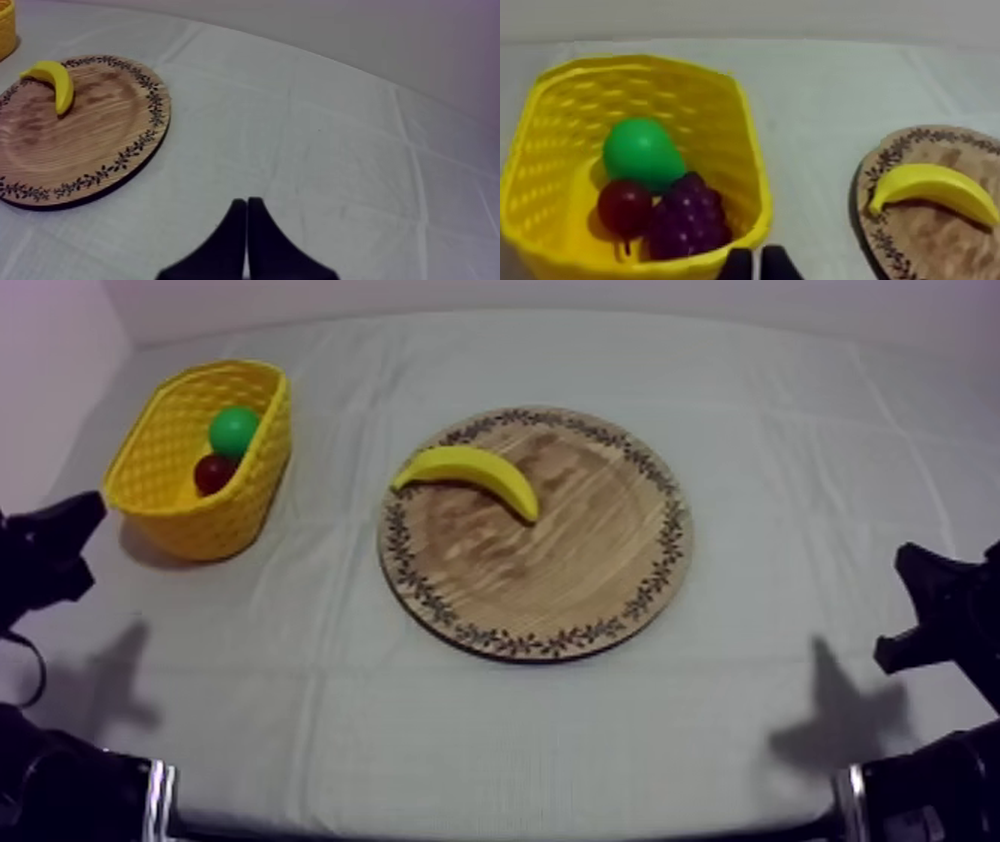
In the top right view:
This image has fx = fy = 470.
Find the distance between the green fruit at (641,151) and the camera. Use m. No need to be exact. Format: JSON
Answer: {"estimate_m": 0.40}
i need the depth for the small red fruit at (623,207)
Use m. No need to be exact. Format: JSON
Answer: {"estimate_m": 0.36}
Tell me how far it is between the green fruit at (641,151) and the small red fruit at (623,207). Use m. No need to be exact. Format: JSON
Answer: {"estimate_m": 0.06}
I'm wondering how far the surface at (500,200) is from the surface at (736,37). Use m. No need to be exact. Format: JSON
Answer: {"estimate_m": 0.48}
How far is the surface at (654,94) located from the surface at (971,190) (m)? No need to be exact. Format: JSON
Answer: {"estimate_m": 0.31}
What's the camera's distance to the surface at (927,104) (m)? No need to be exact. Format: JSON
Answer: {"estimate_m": 0.55}
